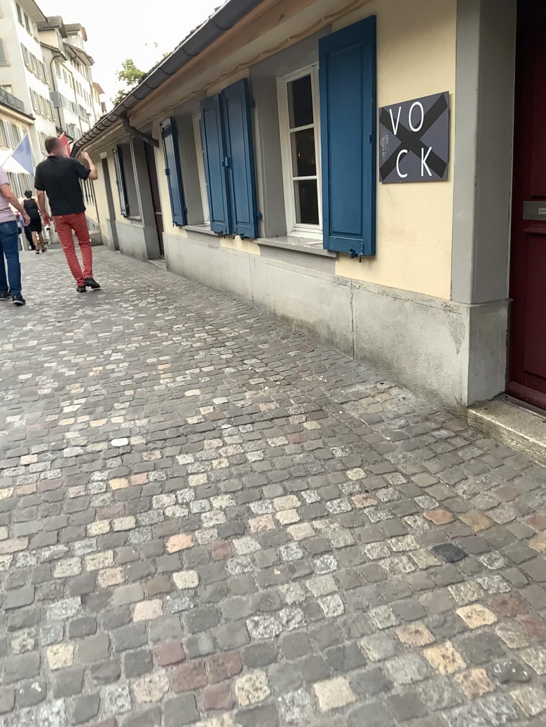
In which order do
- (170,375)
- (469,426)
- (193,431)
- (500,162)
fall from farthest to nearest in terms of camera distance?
(170,375), (193,431), (469,426), (500,162)

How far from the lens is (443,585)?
6.47ft

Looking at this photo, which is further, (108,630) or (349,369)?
(349,369)

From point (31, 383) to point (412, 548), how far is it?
112 inches

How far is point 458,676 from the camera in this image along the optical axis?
1642 mm

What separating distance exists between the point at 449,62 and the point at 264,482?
2.02 meters

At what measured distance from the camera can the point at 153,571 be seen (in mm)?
2117

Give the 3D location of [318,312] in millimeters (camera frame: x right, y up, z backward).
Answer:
(316, 349, -4320)

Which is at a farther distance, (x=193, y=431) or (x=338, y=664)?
(x=193, y=431)

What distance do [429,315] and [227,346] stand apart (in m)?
1.76

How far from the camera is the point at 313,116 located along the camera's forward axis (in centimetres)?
394

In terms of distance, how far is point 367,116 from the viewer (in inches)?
132

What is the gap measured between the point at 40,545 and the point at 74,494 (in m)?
0.35

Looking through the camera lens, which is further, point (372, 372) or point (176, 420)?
point (372, 372)

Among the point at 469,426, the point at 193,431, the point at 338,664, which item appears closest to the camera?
the point at 338,664

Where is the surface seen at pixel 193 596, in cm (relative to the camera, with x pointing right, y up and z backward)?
(-26, -77, -199)

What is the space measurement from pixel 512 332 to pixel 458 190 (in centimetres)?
74

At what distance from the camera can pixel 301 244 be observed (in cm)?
443

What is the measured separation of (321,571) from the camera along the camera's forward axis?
207cm

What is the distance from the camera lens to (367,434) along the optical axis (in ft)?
9.73

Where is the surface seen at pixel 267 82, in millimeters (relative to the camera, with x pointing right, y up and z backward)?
(-52, 2132, -4633)

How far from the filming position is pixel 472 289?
9.34 ft

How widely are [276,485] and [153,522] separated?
1.75ft
